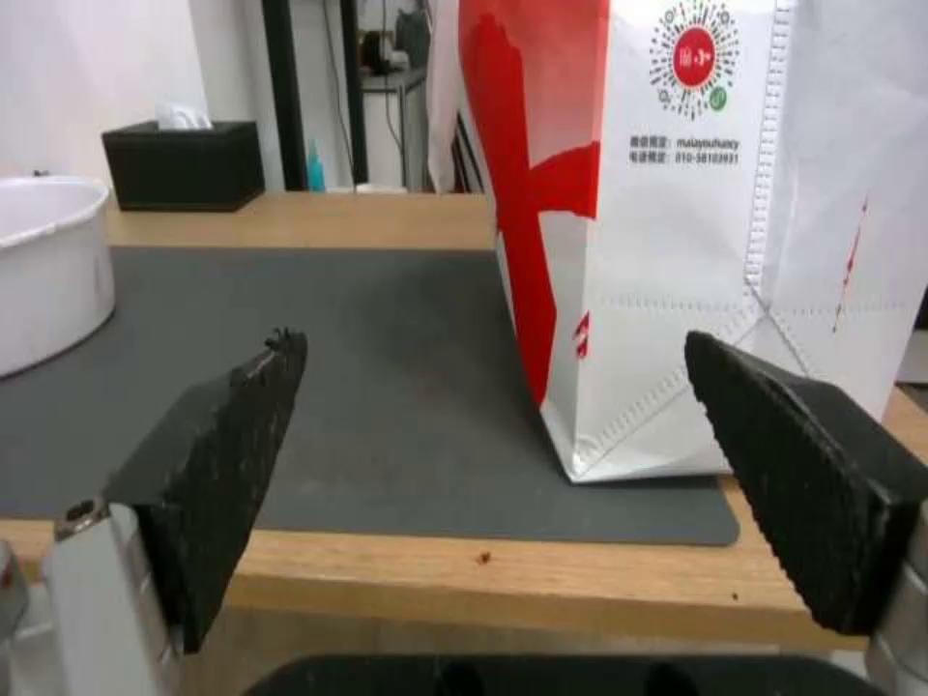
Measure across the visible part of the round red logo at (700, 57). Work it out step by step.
Real span ≈ 2.2 cm
Edge pixels: (673, 57), (715, 57)
Apparent span = 715 − 673 = 42 px
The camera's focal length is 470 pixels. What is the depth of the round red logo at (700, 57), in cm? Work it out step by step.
Depth = focal length × real span ÷ apparent span = 470 × 2.2 ÷ 42 = 24.6 cm
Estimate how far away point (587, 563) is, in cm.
27.3
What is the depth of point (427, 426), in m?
0.359
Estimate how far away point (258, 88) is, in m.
1.012
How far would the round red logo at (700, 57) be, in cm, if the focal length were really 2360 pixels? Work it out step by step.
Depth = focal length × real span ÷ apparent span = 2360 × 2.2 ÷ 42 = 123.6 cm
